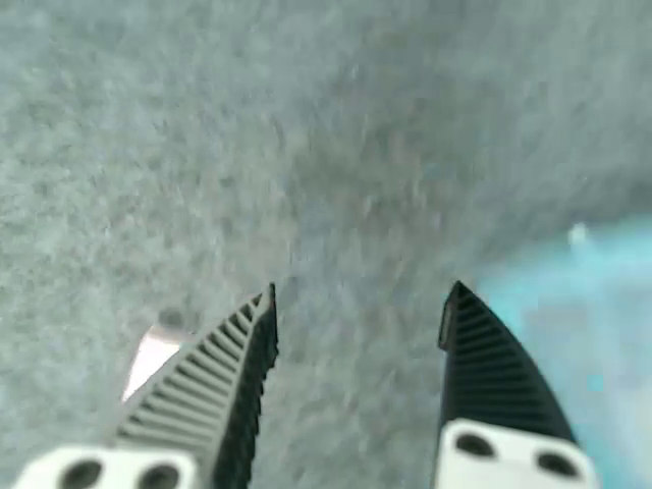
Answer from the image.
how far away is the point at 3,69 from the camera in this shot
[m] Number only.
0.181
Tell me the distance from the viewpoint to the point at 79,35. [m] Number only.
0.181
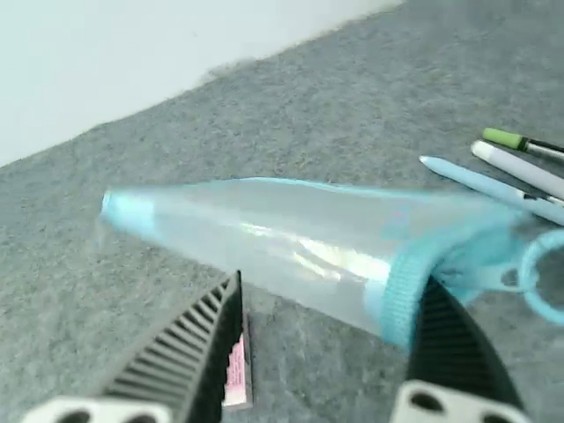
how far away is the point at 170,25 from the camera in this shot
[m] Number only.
0.399
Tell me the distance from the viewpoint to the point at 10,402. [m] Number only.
0.263
